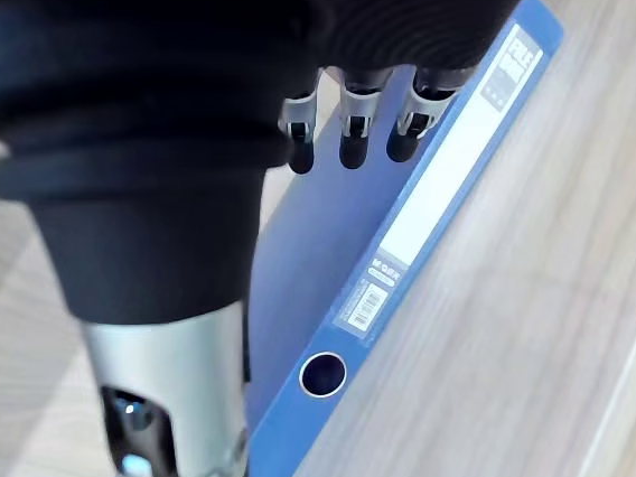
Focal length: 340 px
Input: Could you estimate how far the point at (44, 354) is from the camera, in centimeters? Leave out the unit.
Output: 32.3
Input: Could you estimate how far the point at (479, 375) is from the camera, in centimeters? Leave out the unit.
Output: 16.5
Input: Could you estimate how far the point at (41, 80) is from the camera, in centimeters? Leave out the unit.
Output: 4.3
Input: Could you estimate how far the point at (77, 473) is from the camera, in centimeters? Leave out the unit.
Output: 34.7
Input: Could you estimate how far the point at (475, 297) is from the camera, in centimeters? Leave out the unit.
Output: 18.8
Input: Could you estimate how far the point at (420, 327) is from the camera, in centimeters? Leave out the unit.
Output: 21.0
